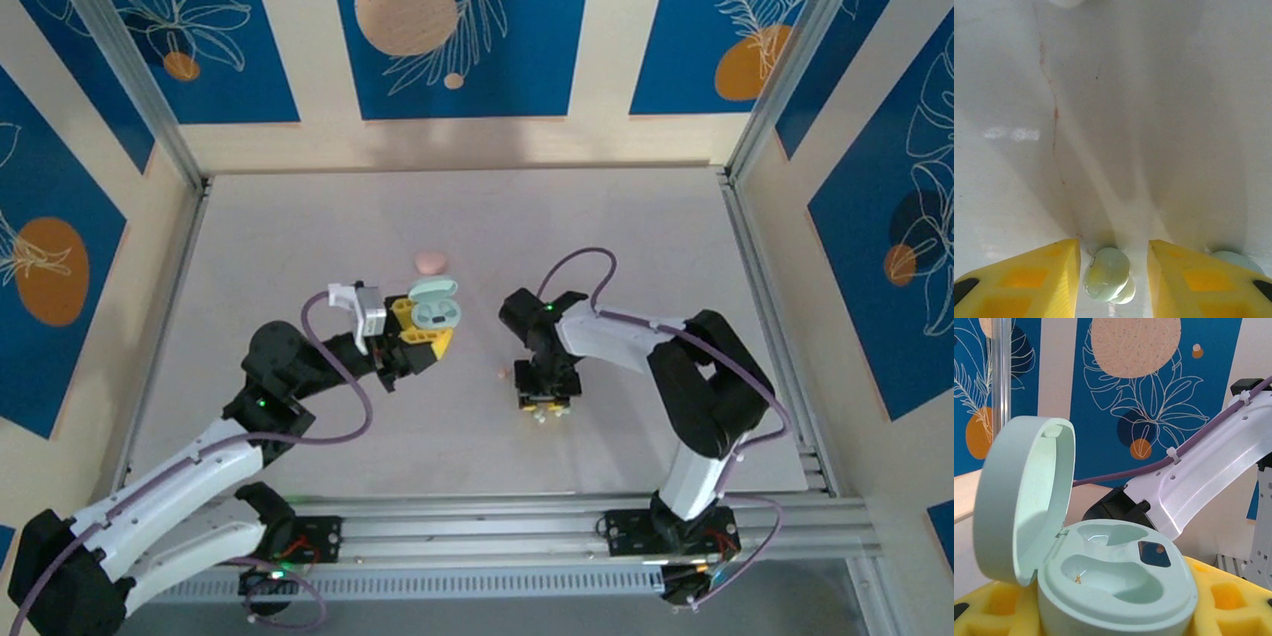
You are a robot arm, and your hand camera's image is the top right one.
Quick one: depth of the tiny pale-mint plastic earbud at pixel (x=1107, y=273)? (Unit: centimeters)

8.6 centimeters

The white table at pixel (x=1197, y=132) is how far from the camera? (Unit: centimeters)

6.9 centimeters

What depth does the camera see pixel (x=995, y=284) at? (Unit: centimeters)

6.2 centimeters

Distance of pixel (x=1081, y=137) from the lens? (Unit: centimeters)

7.3 centimeters

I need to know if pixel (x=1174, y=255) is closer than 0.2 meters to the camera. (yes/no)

Yes

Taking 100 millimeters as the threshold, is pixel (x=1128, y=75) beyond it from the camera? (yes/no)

No

